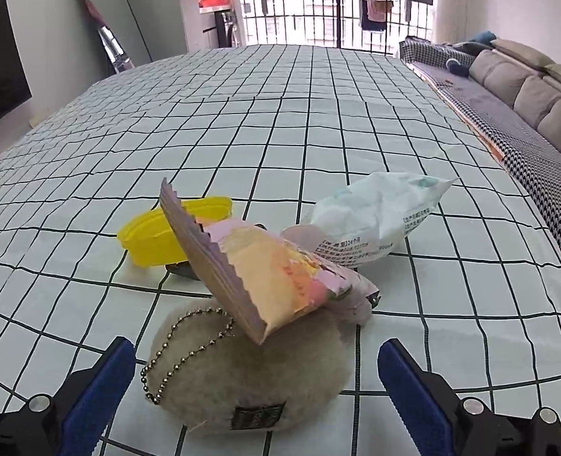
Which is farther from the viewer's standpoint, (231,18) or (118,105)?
(231,18)

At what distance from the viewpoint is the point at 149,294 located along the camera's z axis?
171 millimetres

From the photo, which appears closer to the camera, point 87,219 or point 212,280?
point 212,280

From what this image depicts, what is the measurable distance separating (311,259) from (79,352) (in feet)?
0.495

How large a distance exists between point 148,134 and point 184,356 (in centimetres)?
34.4

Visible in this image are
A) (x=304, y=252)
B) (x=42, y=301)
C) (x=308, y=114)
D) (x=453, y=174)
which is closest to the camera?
(x=304, y=252)

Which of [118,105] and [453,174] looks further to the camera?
[118,105]

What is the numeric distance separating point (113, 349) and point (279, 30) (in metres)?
3.939

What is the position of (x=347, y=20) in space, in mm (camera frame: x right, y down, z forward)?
(834, -2487, 2998)

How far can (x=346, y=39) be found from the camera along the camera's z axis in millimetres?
3164

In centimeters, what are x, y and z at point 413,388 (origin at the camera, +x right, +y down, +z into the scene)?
(4.3, 4.9, 8.0)

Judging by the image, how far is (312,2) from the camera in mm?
2913

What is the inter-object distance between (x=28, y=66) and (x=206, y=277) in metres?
1.781

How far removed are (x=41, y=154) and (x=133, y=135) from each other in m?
0.184

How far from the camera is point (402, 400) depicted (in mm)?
86

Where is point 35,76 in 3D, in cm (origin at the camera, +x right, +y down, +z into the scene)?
(-124.2, -83.6, 106.6)

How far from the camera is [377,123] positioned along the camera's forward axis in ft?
1.137

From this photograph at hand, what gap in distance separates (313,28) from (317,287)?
3.936 meters

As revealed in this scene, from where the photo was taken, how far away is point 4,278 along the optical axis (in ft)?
0.587

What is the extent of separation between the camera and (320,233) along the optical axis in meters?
0.114

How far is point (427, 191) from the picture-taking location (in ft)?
0.475

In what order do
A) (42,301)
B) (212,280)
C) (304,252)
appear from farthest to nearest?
(42,301) > (304,252) > (212,280)

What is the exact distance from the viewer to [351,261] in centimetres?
12.6
